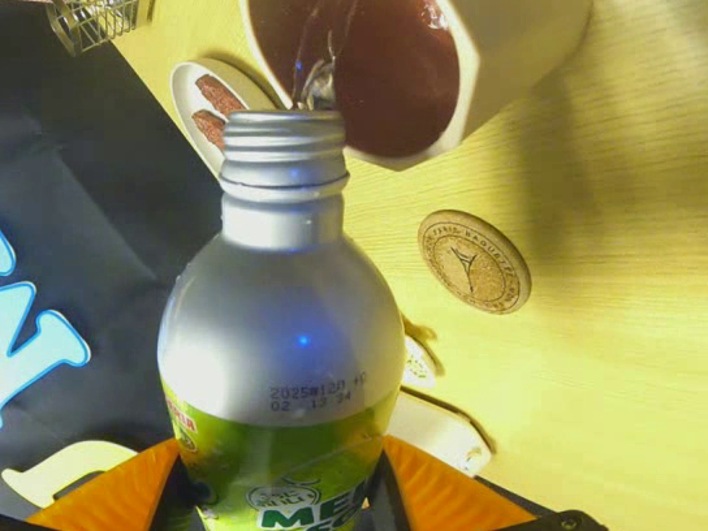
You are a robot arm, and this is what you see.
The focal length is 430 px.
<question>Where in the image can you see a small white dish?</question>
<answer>(195,102)</answer>
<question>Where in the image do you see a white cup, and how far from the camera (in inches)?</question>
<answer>(479,34), 4 inches</answer>
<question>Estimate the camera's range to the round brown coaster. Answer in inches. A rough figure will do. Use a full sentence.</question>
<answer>The round brown coaster appears at a camera distance of 14 inches.</answer>
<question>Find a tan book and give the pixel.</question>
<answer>I can't answer that: there isn't a tan book in the photo.</answer>
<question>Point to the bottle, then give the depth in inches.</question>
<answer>(281,332), 3 inches</answer>
